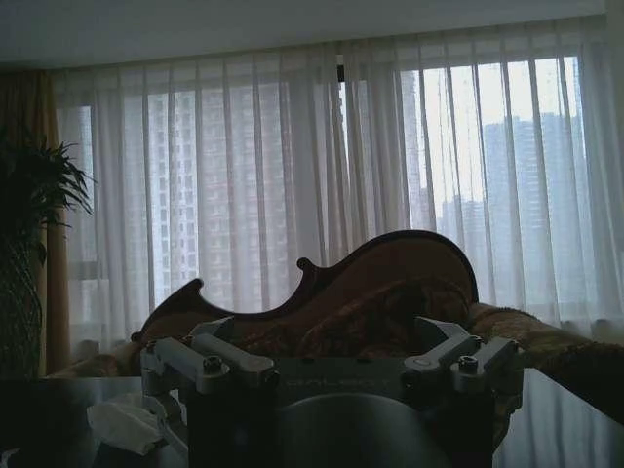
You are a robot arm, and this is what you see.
Input: The wad near x=124, y=425: less than 0.6 feet from camera?
Output: no
Input: Estimate the extra distance from the camera to the spot at pixel x=346, y=237 compared with the spot at pixel x=389, y=350. (Unit: feet) Round it.
Output: By about 3 feet.
Input: How far away does the spot at pixel x=110, y=236 sit from the point where this was shot? (Unit: feet) Round it.
Output: 8 feet.
Input: Please report the distance between the lens and the spot at pixel x=536, y=146. (Unit: feet) Round it.
Output: Roughly 8 feet from the viewpoint.
